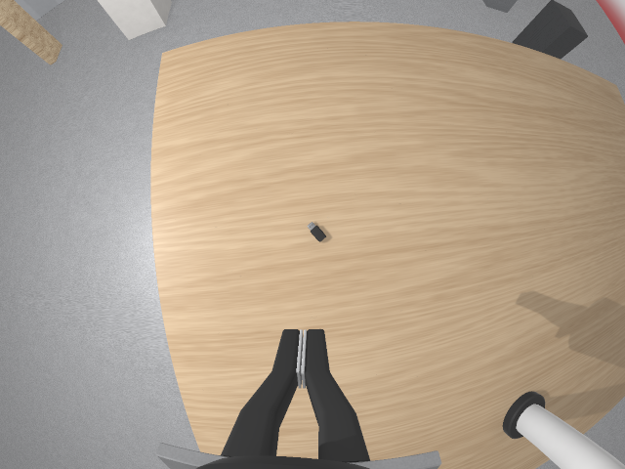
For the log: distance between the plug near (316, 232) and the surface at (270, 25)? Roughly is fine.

129 centimetres

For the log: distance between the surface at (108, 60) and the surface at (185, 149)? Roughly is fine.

153 centimetres

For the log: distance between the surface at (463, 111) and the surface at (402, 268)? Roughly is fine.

25 centimetres

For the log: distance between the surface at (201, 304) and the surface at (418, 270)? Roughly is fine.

28 centimetres

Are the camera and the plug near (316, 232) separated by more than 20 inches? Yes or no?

no

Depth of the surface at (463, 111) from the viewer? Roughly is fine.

34 centimetres

